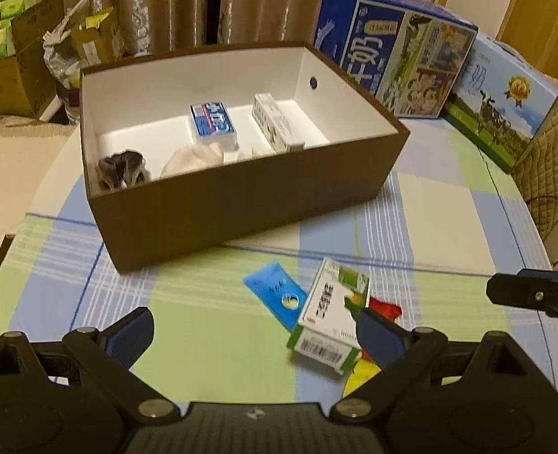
Compare the depth of the blue packet seen at column 274, row 299 and the white-and-green carton seen at column 276, row 127; which is closer to the camera?
=> blue packet
The blue-and-white carton seen at column 213, row 122 and the green-and-white carton seen at column 332, row 322: which one is nearer to the camera?
=> green-and-white carton
Report the depth value at the checked tablecloth seen at column 421, row 213. (Unit: centimetres) Digits only.
=> 44.7
Under 10 centimeters from the camera, the brown box seen at column 245, row 209? Write 1 for yes and 0 for no.
=> 0
Range to the surface at column 12, row 55? (Unit: centimetres) Digits only.
=> 68.9
What's the distance from my viewpoint to the surface at column 325, row 331? (Unit: centimetres) Digits only.
=> 24.7
